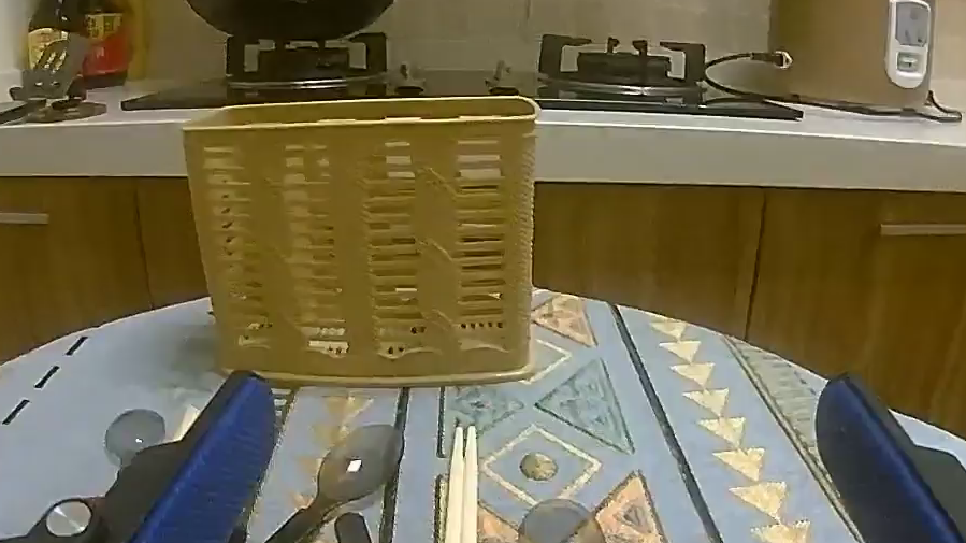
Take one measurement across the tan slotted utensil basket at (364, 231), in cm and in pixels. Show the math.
True size ≈ 16.3 cm
Opposite edges: (360, 100), (364, 382)
Size in pixels = √((364 - 360)² + (382 - 100)²) = 282 px
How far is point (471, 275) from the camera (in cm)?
34.0
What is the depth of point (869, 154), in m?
0.59
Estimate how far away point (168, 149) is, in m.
0.53
